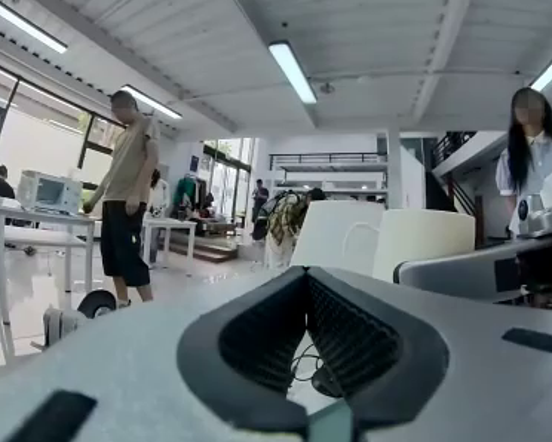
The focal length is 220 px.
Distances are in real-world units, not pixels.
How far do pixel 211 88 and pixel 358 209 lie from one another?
148.59 inches

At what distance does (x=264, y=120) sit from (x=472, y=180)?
6.392 m

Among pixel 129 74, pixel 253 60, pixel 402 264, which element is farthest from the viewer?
pixel 129 74

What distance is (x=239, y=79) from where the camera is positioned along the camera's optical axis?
2.893 m

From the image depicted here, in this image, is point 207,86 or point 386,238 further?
point 207,86

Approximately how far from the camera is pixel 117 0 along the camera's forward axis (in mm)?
1366

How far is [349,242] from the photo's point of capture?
343mm

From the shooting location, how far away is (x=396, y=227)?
0.172 m

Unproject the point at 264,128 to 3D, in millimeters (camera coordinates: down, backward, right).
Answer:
(-1953, -4486, -268)

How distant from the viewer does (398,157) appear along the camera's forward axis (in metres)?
3.482

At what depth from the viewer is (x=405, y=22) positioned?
1416 millimetres

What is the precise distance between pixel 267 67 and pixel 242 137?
7.303 feet

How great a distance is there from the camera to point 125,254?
66.35 inches

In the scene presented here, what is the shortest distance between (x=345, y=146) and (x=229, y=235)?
3.717m

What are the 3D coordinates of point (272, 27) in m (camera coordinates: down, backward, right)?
(-2.004, -1.783, -0.093)

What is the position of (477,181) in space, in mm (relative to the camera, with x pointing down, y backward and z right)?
(-810, -5091, 5925)

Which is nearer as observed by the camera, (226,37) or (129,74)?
(226,37)

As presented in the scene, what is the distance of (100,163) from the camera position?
163.76 inches

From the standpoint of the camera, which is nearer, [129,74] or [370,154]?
[129,74]

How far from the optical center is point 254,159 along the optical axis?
5.279m

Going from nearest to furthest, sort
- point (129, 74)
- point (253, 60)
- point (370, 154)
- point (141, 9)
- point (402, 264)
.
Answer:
point (402, 264)
point (141, 9)
point (253, 60)
point (129, 74)
point (370, 154)

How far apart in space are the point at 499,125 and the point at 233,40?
481.2cm

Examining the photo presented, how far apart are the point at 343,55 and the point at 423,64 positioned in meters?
1.084
